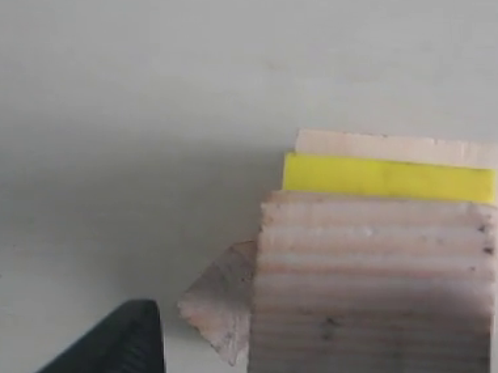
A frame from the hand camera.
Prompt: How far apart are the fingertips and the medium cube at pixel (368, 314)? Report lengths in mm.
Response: 16 mm

